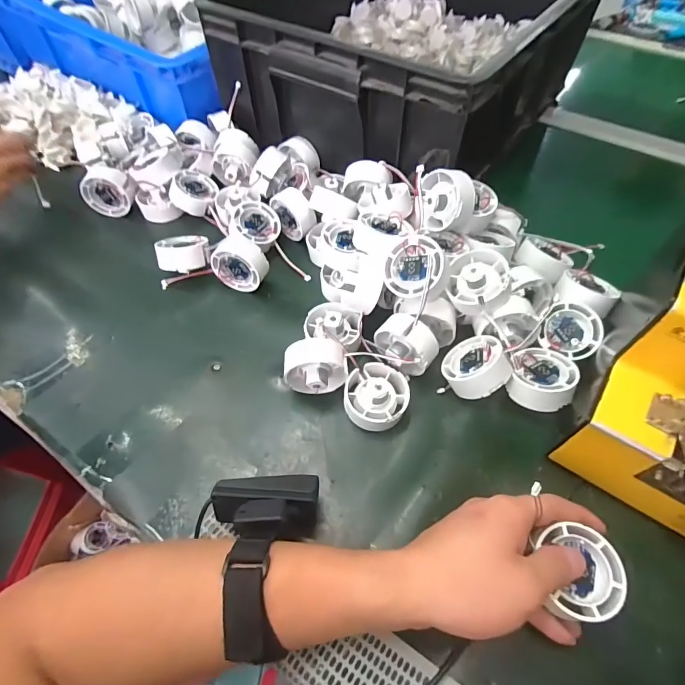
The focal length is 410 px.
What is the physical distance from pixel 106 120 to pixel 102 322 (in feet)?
1.135

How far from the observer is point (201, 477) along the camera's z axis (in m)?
0.330

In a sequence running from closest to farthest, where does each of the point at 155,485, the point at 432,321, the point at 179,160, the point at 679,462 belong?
the point at 679,462 → the point at 155,485 → the point at 432,321 → the point at 179,160

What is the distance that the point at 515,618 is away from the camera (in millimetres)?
214

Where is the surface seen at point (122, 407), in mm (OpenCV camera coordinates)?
(-199, 59, 373)

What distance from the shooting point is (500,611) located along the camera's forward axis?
21.3 centimetres

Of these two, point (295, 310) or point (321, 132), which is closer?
point (295, 310)

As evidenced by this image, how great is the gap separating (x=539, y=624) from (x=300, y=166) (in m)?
0.488

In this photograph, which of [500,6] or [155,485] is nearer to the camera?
[155,485]

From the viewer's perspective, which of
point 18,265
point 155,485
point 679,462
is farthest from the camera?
point 18,265

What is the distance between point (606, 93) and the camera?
85.4cm

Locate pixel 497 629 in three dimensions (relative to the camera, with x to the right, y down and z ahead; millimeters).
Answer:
(80, 148, 212)

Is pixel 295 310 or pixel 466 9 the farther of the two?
pixel 466 9

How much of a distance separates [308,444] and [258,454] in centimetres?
4.2

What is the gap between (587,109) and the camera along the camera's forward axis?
882 mm

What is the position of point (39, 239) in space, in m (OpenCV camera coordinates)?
(-0.380, -0.129, 0.514)

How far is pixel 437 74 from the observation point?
36.3cm

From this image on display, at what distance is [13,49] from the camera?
26.53 inches

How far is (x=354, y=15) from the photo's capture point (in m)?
0.630

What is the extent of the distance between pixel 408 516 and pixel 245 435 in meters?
0.150

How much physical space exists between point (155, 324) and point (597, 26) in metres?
1.024

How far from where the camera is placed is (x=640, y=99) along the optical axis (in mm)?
831

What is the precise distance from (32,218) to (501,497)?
598 mm
